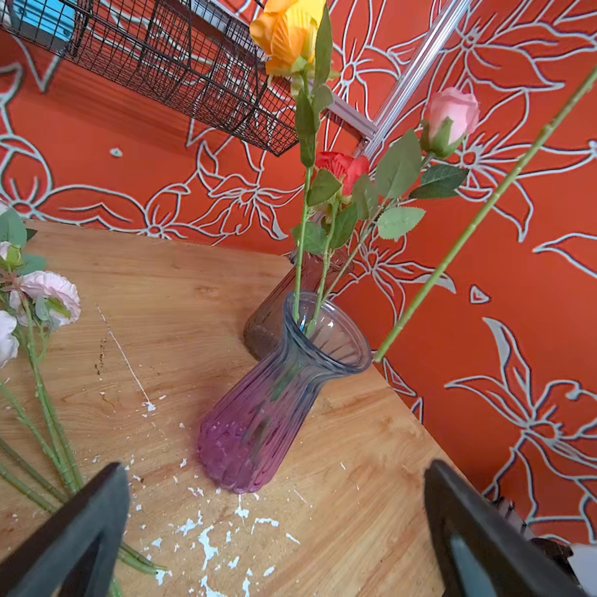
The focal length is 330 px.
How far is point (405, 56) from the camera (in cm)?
79.0
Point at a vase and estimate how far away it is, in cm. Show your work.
Location: (251, 426)
Endpoints: (206, 471), (344, 312)
Size in the image = √((344 − 206)² + (471 − 312)²) = 211 px
True size ≈ 22.9 cm
Depth = focal length × true size / size in the image = 330 × 22.9 / 211 = 35.8 cm
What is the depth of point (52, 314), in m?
0.404
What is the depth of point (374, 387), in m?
0.725
